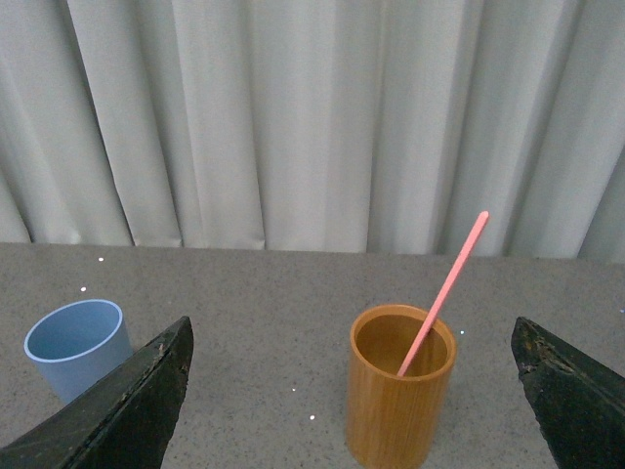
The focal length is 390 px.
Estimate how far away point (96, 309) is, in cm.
38.2
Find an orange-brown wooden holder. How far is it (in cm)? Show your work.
Pixel: (401, 398)
Opposite edges: (348, 384), (445, 389)
Apparent size = √((445 - 348)² + (389 - 384)²) = 97 px
Real size ≈ 7.6 cm
Distance from the camera = focal length × real size / apparent size = 390 × 7.6 / 97 = 30.6 cm
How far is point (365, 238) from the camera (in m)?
0.649
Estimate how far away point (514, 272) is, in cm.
59.7
